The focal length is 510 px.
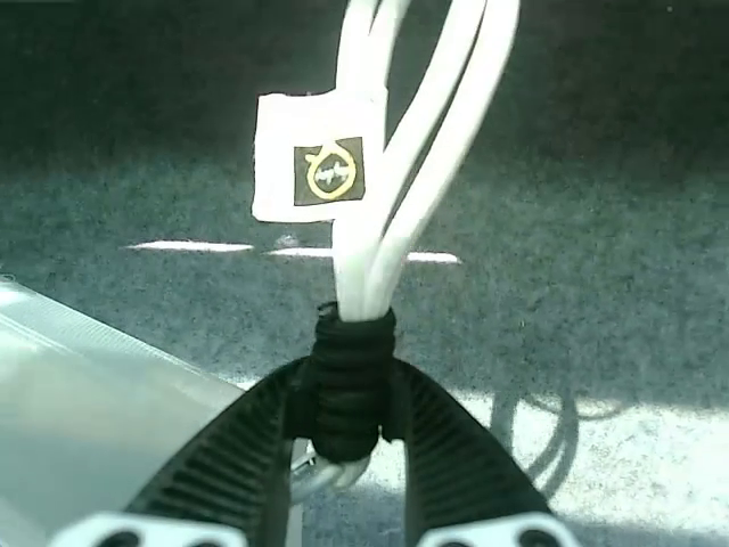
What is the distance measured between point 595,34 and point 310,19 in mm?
167

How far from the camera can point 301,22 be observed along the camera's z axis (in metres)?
0.314

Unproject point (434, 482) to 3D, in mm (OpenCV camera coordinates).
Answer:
(10, 36, 88)

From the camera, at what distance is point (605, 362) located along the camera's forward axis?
0.252 m

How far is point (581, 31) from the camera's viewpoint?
11.53 inches

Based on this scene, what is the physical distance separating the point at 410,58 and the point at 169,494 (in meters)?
0.276

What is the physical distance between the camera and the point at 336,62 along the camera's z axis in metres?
0.306

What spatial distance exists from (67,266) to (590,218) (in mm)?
289

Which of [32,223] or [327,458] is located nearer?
[327,458]

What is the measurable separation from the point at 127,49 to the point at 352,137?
28.4 cm

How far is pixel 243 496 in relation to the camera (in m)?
0.084

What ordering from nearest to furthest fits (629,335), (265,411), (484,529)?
(484,529) < (265,411) < (629,335)

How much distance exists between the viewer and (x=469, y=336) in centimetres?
26.2

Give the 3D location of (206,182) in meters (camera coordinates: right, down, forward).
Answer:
(-0.099, -0.052, 0.296)

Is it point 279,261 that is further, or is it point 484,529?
point 279,261

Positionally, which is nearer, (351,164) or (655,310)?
(351,164)

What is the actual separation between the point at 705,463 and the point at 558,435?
0.219 ft

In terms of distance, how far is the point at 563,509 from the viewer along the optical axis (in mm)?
240

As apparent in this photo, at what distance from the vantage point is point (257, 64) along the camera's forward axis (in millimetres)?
311

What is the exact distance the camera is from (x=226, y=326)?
0.276m

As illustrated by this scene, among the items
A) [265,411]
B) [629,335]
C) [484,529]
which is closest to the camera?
[484,529]

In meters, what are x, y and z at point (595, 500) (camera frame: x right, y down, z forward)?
(0.101, 0.105, 0.239)

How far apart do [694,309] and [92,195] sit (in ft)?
1.090
